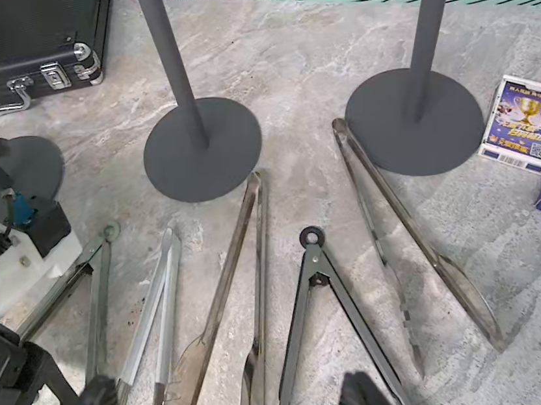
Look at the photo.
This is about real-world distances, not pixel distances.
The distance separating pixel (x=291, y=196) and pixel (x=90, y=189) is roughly 23.4 cm.
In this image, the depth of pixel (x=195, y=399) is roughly 37.9 cm.
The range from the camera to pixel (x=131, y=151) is 51.6 cm.
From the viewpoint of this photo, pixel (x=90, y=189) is 49.4 cm away.
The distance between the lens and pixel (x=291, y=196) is 46.7 cm.
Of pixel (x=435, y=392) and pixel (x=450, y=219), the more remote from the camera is pixel (x=450, y=219).
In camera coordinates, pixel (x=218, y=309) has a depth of 41.1 cm.
